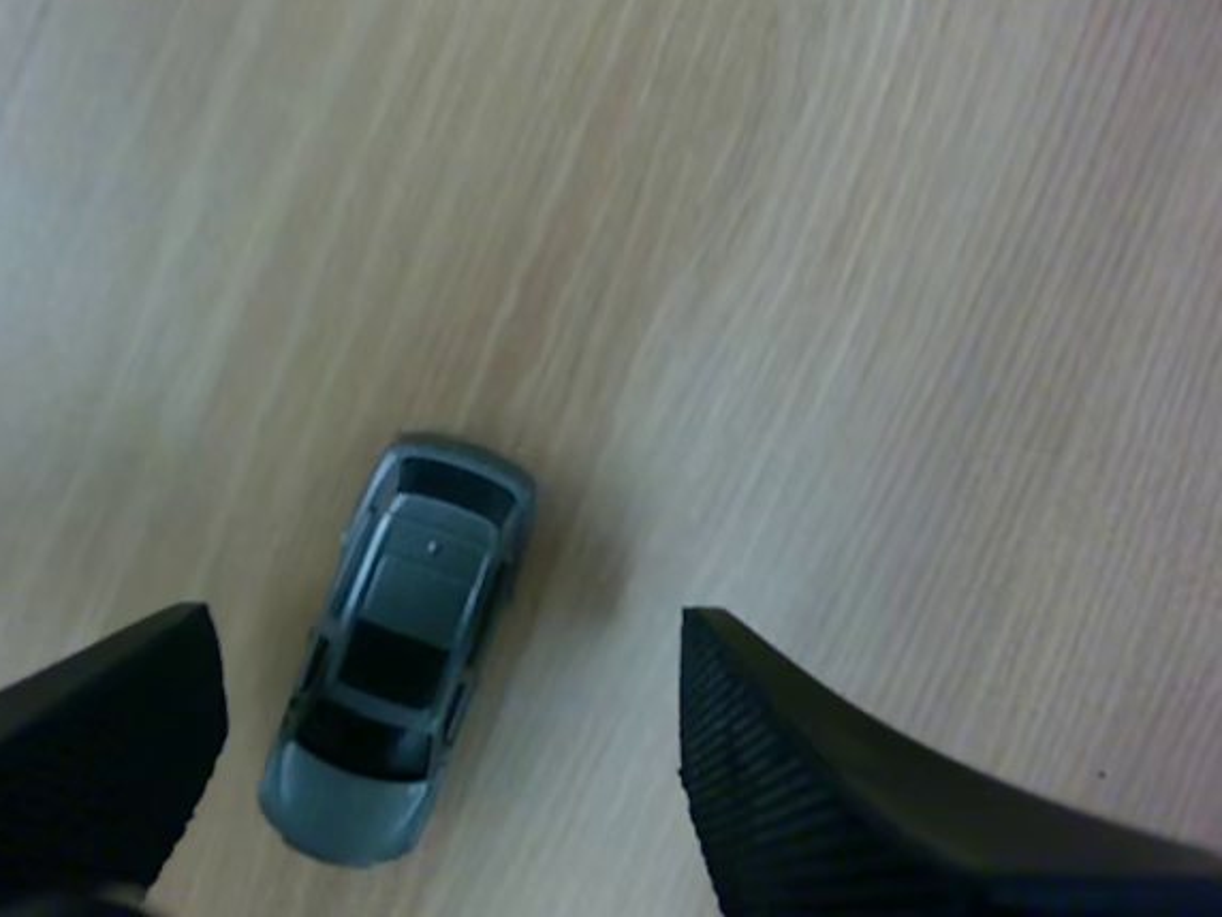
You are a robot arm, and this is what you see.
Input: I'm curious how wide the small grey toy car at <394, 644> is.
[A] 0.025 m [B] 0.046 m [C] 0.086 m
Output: A
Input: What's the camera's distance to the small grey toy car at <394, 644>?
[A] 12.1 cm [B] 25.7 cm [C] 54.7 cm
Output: A
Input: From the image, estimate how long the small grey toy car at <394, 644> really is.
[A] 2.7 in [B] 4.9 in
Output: A
